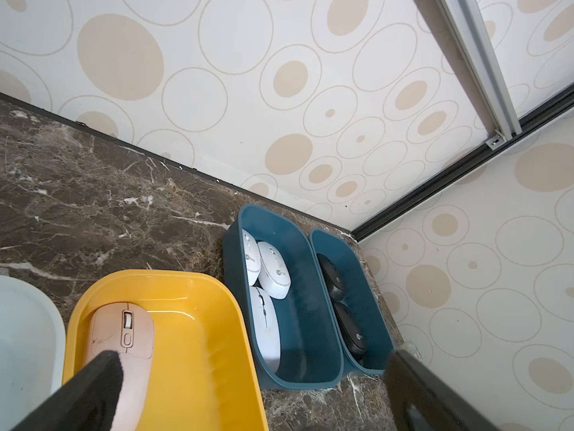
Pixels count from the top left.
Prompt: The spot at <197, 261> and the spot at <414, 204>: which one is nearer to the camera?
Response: spot at <197, 261>

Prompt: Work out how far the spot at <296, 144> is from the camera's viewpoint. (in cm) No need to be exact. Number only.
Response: 55

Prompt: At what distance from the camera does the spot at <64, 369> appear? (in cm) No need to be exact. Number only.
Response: 16

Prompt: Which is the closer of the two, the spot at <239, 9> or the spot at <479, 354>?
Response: spot at <239, 9>

